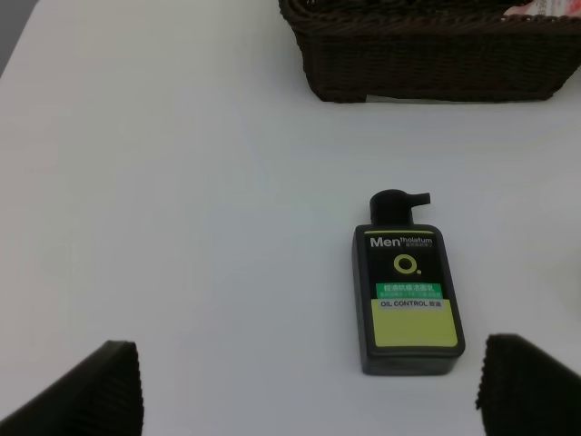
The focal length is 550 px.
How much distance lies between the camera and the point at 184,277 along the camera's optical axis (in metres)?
0.424

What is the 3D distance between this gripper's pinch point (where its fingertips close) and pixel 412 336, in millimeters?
252

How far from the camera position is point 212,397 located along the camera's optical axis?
0.373 metres

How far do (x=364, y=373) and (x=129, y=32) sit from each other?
1.416ft

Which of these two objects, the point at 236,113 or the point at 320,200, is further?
the point at 236,113

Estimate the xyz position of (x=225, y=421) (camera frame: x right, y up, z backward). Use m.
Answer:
(-0.045, -0.131, -0.363)

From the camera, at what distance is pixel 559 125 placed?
0.522 meters

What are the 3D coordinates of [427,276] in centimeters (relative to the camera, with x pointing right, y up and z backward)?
(9.3, -3.8, -38.7)

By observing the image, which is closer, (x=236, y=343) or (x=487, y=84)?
(x=236, y=343)

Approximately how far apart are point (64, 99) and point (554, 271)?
459mm

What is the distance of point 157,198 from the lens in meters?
0.466

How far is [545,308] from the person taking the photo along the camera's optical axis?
16.33 inches

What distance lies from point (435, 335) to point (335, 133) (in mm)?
225

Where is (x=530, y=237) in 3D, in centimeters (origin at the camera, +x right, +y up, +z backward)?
(19.2, -1.2, -45.1)

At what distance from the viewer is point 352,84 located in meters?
0.506

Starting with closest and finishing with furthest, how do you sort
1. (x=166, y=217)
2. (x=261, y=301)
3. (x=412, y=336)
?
(x=412, y=336) < (x=261, y=301) < (x=166, y=217)

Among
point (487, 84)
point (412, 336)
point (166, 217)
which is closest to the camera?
point (412, 336)

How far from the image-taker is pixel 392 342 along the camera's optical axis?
1.177ft

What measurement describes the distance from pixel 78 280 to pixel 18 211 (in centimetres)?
8.9

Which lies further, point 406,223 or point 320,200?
point 320,200

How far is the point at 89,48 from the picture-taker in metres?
0.572

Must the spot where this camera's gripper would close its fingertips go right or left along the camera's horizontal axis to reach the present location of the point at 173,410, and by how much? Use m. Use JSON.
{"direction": "left", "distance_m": 0.083}

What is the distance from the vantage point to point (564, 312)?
413 mm

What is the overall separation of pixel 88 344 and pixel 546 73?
442mm

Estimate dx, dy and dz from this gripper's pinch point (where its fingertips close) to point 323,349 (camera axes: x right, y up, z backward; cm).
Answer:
(1.7, -6.0, -26.9)

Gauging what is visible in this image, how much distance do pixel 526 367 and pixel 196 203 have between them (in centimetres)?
38.5

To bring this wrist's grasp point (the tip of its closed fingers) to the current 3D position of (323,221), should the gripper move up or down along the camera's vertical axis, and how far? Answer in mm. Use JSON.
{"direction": "up", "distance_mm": 31}
